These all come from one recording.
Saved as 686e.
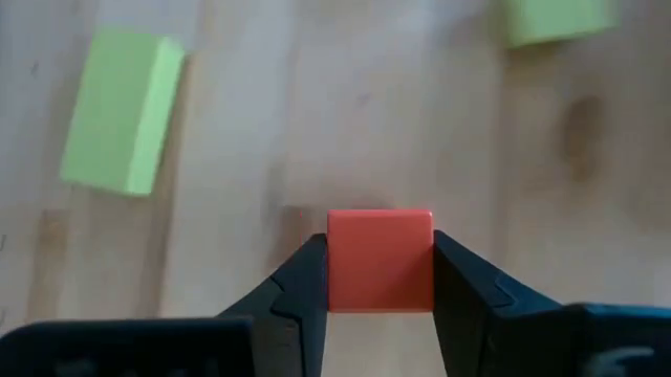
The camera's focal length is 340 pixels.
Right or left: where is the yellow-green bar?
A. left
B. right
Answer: A
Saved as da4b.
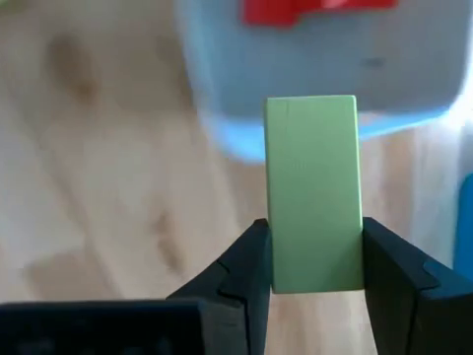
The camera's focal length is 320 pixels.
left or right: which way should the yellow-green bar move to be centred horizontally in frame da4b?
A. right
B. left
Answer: B
